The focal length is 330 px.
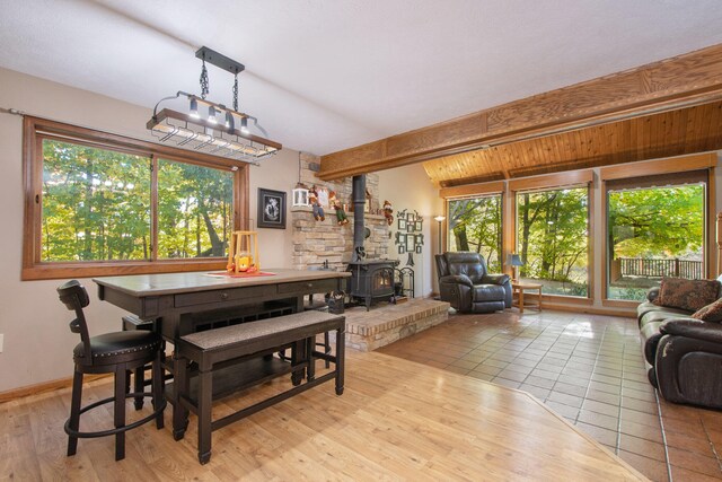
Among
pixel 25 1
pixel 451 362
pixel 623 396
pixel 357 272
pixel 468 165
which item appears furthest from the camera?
pixel 468 165

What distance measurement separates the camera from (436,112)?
3.12m

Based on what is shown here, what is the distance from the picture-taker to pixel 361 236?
4.84 m

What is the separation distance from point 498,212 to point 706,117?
3110 mm

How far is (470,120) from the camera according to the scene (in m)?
3.11

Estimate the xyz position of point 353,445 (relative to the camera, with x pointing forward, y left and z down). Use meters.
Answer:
(1.89, 0.04, 1.17)

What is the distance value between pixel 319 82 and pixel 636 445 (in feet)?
10.5

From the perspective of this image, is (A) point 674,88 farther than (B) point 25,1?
Yes

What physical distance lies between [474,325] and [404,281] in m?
1.87

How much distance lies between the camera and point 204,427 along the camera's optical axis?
1744 millimetres

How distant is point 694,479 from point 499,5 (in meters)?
2.63

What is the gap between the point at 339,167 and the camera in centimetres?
434

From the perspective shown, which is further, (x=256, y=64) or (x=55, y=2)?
(x=256, y=64)

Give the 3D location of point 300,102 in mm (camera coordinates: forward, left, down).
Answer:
(2953, 542, -1245)

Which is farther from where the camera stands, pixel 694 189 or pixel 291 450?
pixel 694 189

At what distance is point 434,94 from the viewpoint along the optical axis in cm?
277

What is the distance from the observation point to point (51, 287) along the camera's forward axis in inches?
103

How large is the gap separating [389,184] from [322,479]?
500cm

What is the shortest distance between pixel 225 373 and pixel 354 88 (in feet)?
8.01

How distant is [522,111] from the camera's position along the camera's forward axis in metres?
2.80

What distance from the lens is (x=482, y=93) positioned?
2.73 m

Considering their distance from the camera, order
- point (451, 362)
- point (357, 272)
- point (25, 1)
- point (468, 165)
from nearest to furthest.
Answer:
1. point (25, 1)
2. point (451, 362)
3. point (357, 272)
4. point (468, 165)

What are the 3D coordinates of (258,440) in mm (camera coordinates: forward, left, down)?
(1938, 601, 1176)
